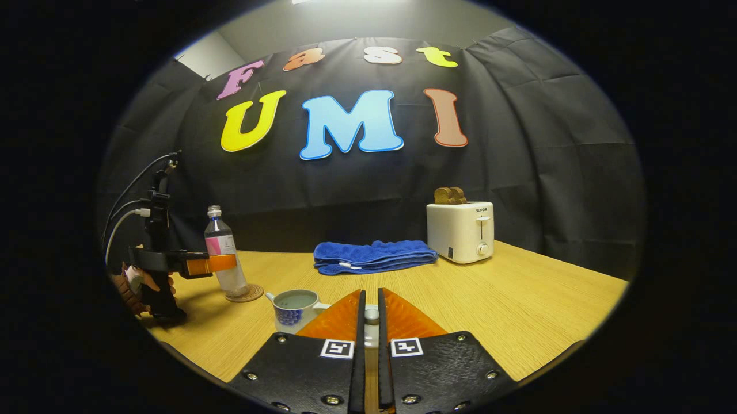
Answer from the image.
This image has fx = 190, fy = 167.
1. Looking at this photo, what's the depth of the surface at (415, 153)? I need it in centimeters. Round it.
62 centimeters
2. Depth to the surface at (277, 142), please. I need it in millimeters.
628 millimeters
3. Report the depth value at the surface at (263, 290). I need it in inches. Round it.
12 inches
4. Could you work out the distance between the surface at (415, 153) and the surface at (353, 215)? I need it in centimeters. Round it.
34 centimeters
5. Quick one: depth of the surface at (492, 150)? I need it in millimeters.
607 millimeters
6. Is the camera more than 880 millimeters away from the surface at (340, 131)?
No
